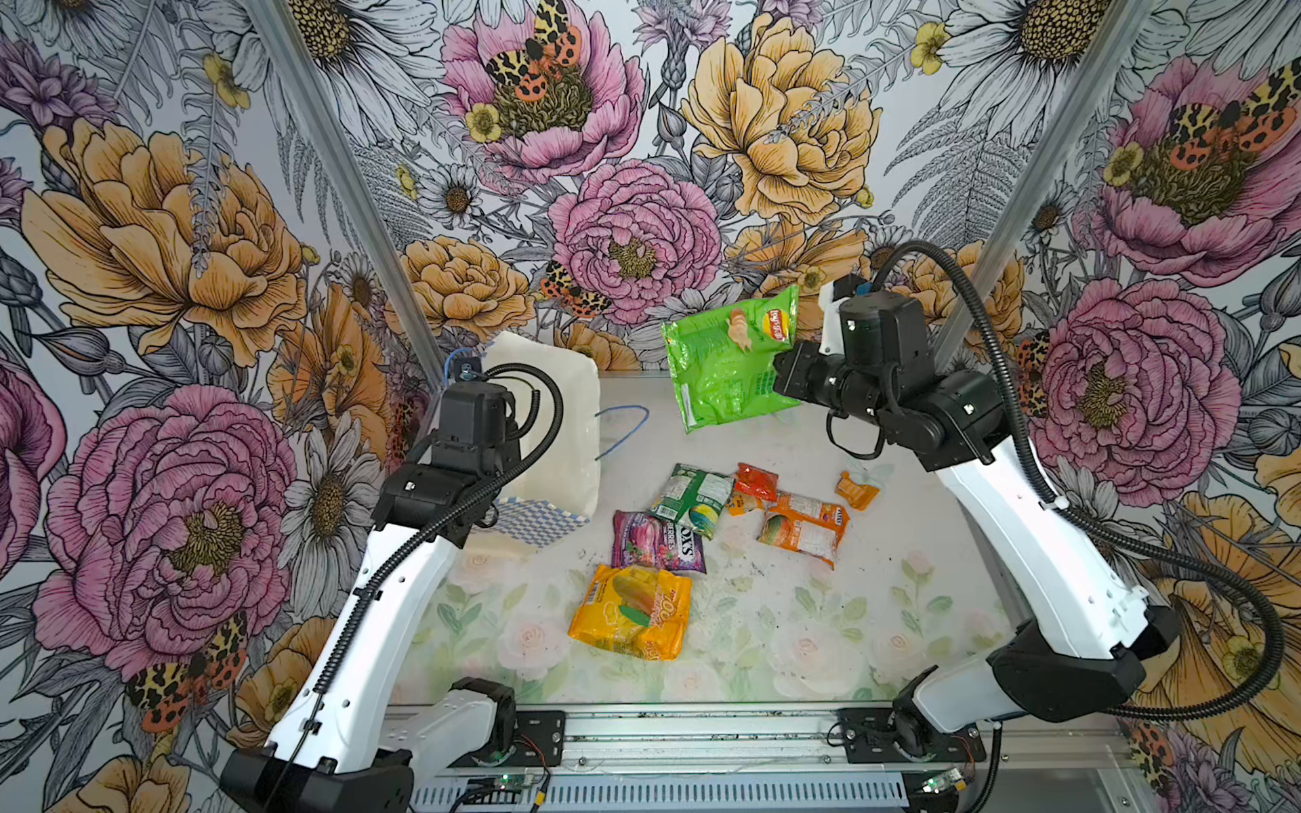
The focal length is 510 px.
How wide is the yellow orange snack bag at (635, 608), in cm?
17.5
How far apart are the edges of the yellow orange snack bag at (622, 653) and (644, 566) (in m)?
0.14
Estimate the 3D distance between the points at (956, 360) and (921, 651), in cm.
67.2
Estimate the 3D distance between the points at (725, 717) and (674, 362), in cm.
54.7
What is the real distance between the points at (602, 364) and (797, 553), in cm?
63.2
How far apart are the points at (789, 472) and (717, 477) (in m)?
0.16
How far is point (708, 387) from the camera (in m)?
0.74
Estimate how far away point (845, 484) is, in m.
1.02
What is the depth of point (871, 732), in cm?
75.6
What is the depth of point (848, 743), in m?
0.75
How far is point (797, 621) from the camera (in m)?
0.87
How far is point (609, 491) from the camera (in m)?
1.03
